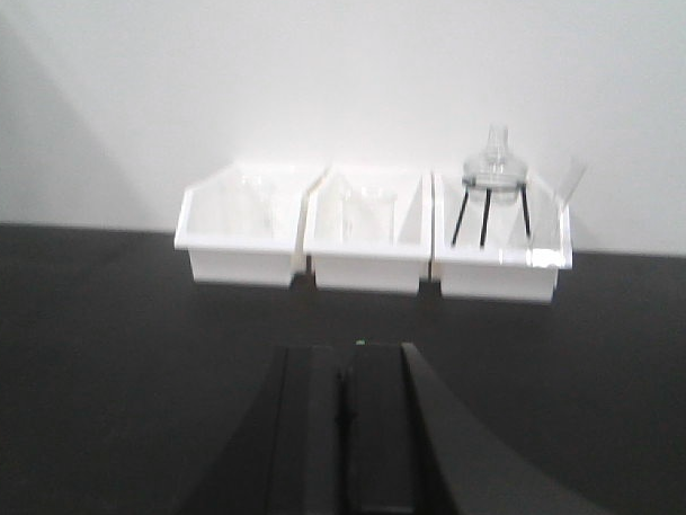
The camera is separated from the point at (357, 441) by 8.8 centimetres.
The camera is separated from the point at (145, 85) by 85.9 centimetres.
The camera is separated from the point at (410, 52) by 79.3 centimetres.
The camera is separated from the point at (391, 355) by 11.0 centimetres.
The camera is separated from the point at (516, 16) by 75.9 centimetres.
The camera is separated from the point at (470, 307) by 65.1 centimetres.
